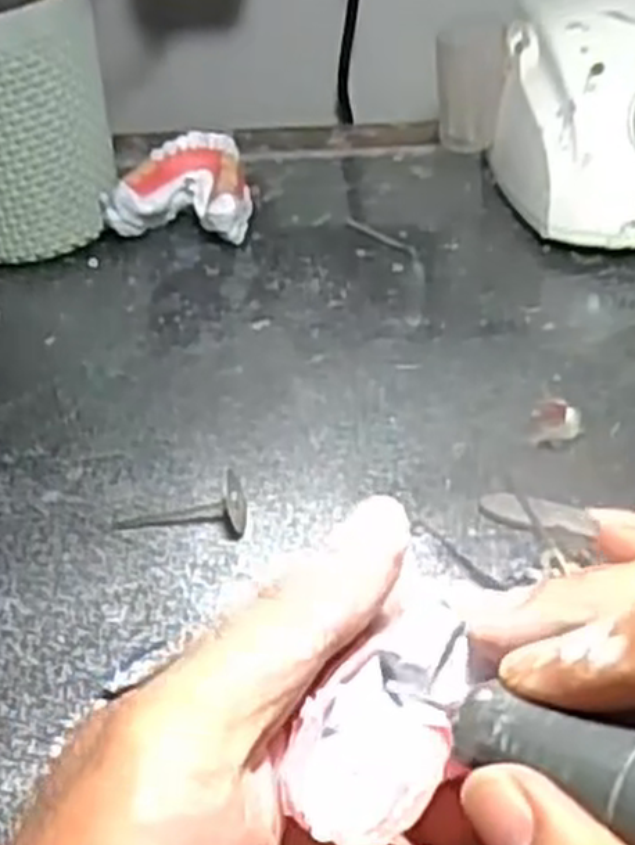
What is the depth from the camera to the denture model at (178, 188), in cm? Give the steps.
Opposite edges: (103, 200), (254, 199)
Actual size across the view: about 7.1 cm
Size in the image = sqrt((254 - 103)^2 + (200 - 199)^2) = 151 px
Focal length: about 1100 px
Distance from the camera = focal length * actual size / size in the image = 1100 * 7.1 / 151 = 51.7 cm
